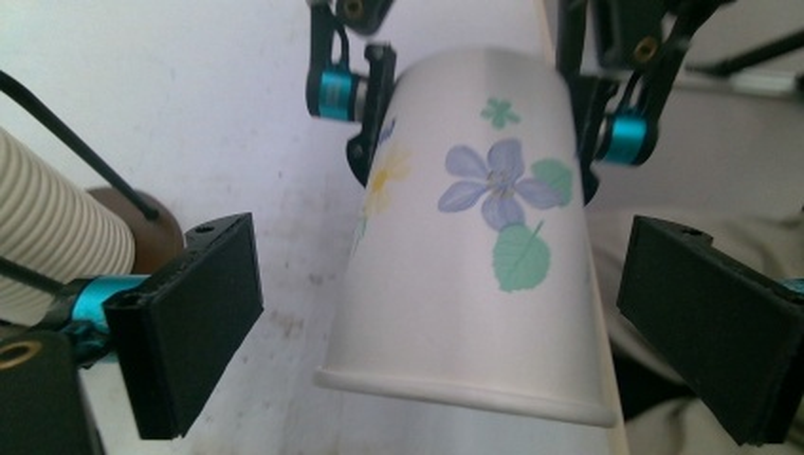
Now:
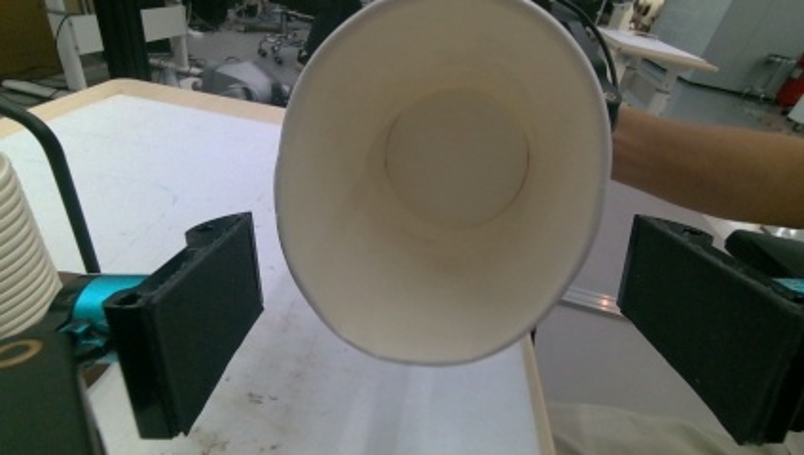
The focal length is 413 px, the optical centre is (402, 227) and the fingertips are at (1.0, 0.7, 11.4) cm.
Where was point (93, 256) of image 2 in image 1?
[107, 167]
